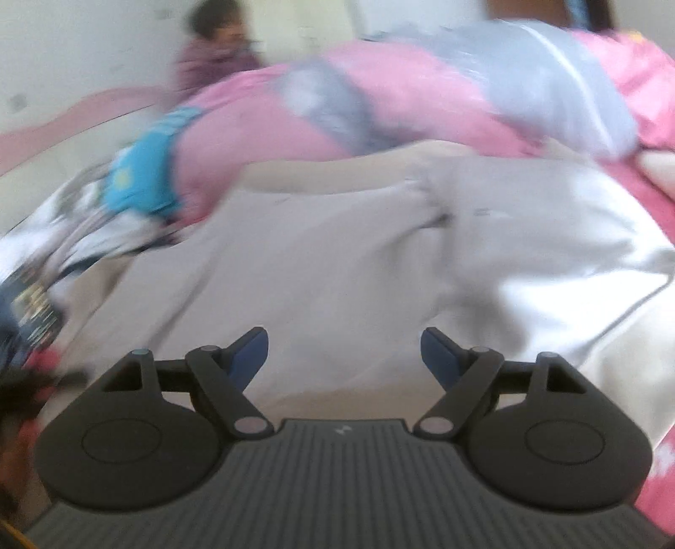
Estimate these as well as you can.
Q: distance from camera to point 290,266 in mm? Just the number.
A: 390
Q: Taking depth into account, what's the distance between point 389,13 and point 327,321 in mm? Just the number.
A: 2521
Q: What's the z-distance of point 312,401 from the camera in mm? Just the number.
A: 218
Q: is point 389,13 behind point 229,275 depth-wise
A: yes
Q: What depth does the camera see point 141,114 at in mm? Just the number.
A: 1276
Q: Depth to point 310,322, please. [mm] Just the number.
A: 297
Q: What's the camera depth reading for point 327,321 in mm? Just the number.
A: 291
